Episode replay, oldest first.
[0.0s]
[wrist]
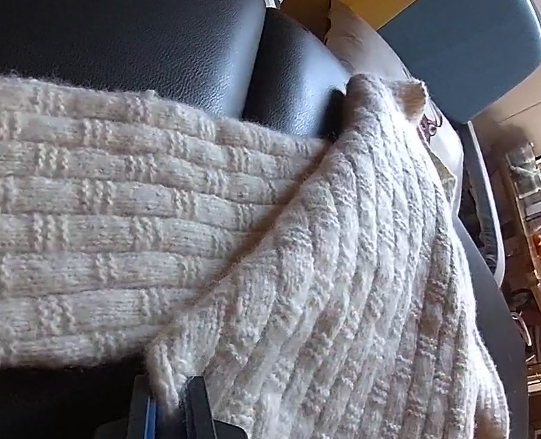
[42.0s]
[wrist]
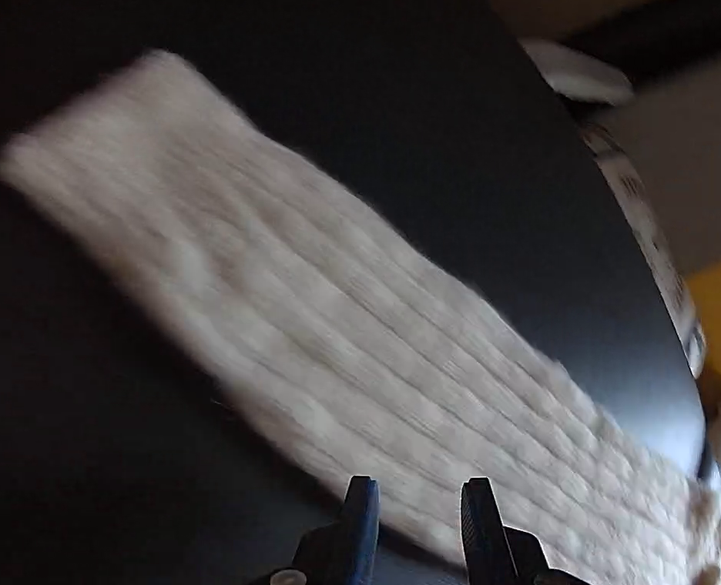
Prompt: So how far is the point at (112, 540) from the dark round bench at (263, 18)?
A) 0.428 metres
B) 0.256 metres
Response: B

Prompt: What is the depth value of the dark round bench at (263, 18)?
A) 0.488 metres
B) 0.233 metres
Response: B

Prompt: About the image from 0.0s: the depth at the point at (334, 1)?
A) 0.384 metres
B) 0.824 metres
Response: B

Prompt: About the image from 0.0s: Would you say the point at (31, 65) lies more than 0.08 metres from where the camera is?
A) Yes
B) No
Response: A

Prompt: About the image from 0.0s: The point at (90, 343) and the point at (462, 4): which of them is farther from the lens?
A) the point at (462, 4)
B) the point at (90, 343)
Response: A

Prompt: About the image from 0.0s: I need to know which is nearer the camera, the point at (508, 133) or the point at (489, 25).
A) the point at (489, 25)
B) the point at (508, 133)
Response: A

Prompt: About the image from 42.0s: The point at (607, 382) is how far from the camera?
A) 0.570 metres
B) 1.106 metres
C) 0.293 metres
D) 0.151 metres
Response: C

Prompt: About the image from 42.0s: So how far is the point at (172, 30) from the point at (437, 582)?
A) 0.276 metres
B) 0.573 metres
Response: A

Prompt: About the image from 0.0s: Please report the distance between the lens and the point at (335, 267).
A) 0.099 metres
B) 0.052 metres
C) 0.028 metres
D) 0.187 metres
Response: D

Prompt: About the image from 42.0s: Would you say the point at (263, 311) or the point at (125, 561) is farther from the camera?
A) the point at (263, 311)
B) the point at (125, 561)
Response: A

